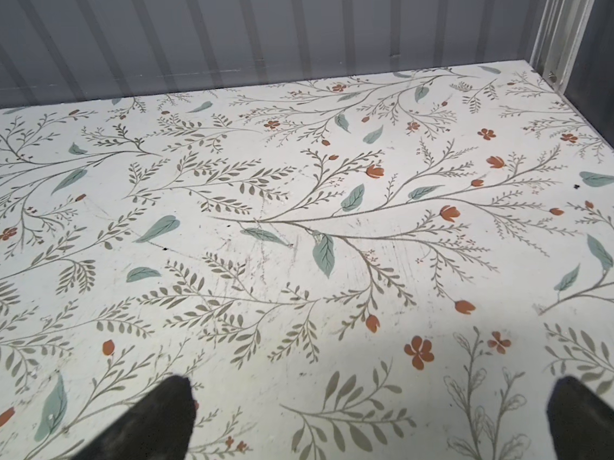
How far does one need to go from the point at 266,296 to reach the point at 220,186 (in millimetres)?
117

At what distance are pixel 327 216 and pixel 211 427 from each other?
14.3 cm

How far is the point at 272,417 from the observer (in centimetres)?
20.3

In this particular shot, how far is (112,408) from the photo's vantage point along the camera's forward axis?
22.4 centimetres

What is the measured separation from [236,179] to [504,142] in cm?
24.4

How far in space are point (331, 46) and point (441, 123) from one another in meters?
0.181

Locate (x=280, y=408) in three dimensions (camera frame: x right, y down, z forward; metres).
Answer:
(-0.011, 0.085, 0.205)

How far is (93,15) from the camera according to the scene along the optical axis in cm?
42.8

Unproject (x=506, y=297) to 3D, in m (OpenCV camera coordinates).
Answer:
(0.125, 0.040, 0.216)

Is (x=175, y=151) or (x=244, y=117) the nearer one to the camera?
(x=175, y=151)

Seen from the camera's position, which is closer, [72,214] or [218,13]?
[72,214]

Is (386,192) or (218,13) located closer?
(386,192)

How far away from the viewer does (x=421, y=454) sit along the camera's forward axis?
17.8 cm

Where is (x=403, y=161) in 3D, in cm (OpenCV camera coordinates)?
(8.6, -5.8, 31.2)

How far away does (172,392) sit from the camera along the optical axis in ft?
0.317

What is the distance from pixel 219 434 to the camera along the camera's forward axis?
0.204m

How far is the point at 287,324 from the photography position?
0.234 meters

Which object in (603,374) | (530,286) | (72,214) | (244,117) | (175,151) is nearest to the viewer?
(603,374)

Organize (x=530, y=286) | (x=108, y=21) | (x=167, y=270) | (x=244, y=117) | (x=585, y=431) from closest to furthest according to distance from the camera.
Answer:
(x=585, y=431)
(x=530, y=286)
(x=167, y=270)
(x=244, y=117)
(x=108, y=21)

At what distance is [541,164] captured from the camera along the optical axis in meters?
0.280

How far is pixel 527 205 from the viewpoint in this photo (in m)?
0.256

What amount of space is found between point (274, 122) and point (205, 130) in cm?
6.9

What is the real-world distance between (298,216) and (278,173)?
5.6 centimetres
